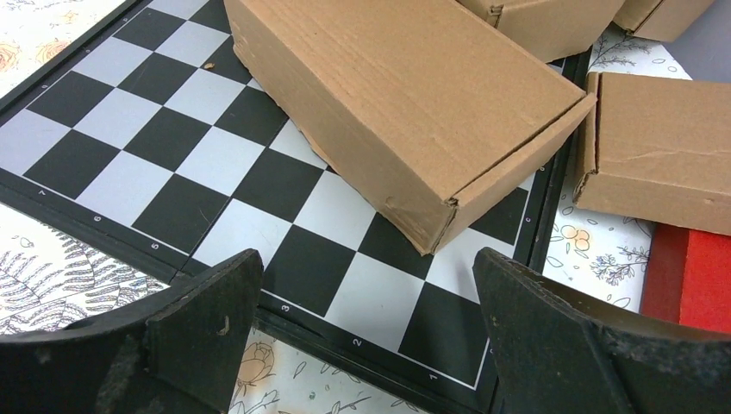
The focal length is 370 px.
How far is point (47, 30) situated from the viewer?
0.913 ft

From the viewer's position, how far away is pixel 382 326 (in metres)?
0.17

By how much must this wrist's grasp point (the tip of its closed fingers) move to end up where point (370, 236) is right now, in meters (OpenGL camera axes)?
(0.001, 0.006, -0.036)

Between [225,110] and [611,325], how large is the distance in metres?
0.21

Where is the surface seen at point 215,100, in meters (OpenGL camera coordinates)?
(-0.093, 0.067, -0.223)

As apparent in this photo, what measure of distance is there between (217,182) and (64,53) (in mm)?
147

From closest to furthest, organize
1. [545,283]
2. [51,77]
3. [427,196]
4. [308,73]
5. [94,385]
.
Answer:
1. [94,385]
2. [545,283]
3. [427,196]
4. [308,73]
5. [51,77]

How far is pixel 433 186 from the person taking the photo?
14.2 cm

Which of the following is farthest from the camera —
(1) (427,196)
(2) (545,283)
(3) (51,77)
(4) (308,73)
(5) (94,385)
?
(3) (51,77)

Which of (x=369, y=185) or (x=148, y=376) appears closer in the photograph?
(x=148, y=376)

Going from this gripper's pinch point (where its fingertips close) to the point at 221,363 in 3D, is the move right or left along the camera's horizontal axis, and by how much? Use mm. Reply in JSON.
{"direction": "left", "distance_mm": 43}

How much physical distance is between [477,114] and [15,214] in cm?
25.2

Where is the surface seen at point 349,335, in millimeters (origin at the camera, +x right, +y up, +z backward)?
(-9, -55, -164)

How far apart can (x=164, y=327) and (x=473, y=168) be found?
0.12 m

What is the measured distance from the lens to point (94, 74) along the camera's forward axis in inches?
9.06

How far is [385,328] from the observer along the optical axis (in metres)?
0.17

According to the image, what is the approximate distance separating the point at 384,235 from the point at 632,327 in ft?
0.41

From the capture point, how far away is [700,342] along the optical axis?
0.05 m

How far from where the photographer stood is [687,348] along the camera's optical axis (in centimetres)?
4.9

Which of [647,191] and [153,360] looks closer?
[153,360]

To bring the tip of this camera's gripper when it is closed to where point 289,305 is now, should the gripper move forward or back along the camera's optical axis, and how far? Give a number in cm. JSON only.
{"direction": "forward", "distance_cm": 1.9}

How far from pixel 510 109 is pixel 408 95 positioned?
45mm

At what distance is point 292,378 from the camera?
0.567 feet

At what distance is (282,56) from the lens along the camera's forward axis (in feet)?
0.60

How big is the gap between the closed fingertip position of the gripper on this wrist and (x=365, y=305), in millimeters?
32

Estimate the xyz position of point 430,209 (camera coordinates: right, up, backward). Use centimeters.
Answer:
(2.5, 0.1, -15.1)

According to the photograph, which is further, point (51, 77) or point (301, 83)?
point (51, 77)
